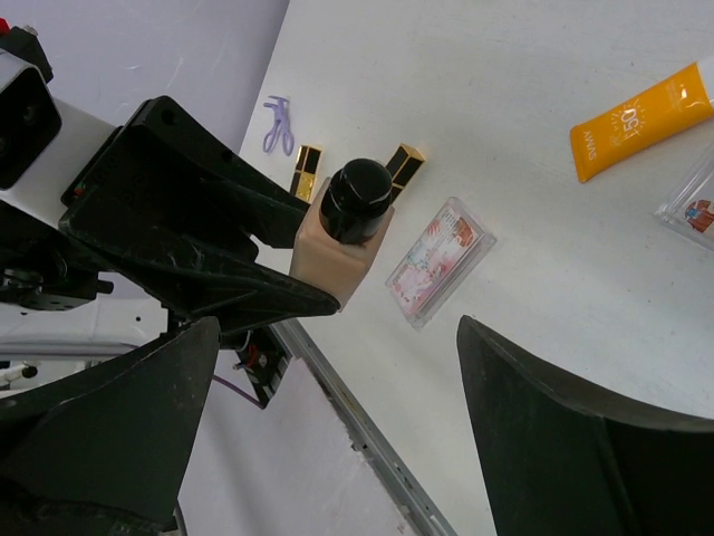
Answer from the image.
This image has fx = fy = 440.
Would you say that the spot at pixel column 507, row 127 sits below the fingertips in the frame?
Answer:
no
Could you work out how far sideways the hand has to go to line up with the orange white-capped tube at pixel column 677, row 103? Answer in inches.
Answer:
right: 8.0 in
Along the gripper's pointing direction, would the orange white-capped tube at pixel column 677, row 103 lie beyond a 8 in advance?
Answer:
no
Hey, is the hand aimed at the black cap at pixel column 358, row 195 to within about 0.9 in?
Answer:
no
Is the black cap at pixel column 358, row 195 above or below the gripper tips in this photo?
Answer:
above
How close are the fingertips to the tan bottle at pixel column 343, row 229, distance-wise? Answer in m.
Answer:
around 0.033 m
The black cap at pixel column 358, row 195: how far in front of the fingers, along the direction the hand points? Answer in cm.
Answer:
around 2.7 cm
